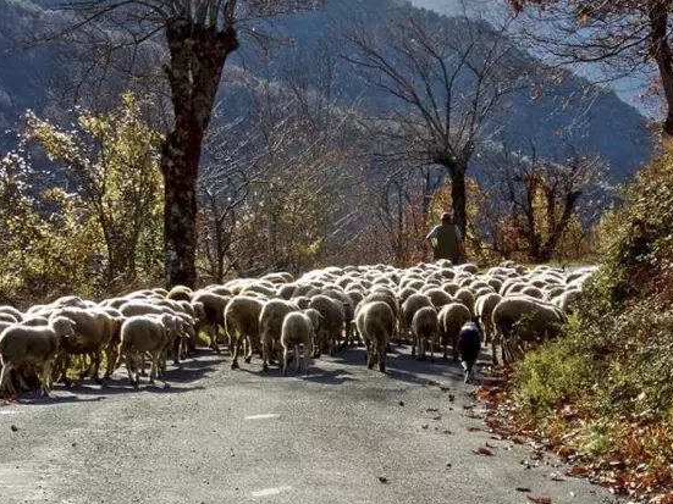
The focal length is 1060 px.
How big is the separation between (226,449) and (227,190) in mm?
28539

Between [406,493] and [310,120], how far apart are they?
1607 inches

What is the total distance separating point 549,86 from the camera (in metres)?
21.2

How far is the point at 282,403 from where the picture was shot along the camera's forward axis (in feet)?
42.4

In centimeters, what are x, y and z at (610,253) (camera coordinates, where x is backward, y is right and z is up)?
(-1519, 395, -2)

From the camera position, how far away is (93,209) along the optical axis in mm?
33493

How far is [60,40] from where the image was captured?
26050 millimetres

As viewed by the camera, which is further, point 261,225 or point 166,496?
point 261,225

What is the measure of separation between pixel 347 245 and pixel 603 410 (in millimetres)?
41678

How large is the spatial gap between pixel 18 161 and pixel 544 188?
827 inches

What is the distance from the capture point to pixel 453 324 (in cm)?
1751

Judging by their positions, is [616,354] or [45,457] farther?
[616,354]

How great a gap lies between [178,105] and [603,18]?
29.2ft

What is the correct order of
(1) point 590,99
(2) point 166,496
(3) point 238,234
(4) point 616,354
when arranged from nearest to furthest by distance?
(2) point 166,496 → (4) point 616,354 → (1) point 590,99 → (3) point 238,234

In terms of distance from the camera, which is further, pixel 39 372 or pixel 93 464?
pixel 39 372

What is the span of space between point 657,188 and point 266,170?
68.2 feet

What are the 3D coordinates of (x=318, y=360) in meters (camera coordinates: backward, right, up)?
(-17.79, -0.31, -1.83)

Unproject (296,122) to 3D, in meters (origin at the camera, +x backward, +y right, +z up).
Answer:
(-42.23, -1.60, 5.14)

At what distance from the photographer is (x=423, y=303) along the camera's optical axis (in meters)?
18.5

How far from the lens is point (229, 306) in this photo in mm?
17700

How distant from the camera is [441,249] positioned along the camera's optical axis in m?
30.2

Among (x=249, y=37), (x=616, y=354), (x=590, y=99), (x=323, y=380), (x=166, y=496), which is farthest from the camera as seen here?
(x=249, y=37)

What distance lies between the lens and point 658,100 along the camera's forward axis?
92.9 ft
